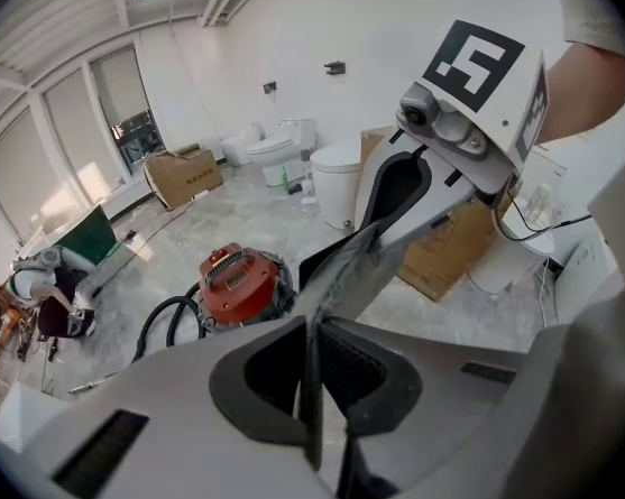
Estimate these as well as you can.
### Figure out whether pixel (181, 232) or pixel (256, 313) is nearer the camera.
pixel (256, 313)

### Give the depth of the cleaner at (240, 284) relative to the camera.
around 40.7 cm

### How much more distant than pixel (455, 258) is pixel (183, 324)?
around 22.0 cm

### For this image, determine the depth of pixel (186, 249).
around 117.2 cm

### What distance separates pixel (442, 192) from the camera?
around 10.5 cm

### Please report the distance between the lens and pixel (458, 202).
around 9.8 cm

